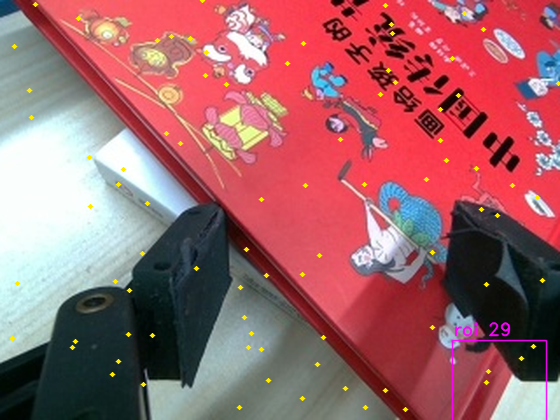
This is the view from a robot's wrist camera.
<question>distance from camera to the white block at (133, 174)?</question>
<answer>about 99 millimeters</answer>
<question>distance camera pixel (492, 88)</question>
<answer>about 147 millimeters</answer>
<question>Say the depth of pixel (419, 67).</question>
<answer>about 138 millimeters</answer>
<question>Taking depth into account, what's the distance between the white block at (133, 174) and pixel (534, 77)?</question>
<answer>about 167 millimeters</answer>
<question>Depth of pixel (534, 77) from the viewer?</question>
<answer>about 158 millimeters</answer>
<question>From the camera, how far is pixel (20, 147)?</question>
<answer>about 122 millimeters</answer>
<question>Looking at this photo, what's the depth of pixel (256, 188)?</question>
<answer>about 95 millimeters</answer>
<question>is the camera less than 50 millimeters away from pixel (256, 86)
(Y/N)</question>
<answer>N</answer>
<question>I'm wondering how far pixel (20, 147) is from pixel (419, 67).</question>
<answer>about 137 millimeters</answer>
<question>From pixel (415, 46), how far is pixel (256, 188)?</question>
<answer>about 96 millimeters</answer>
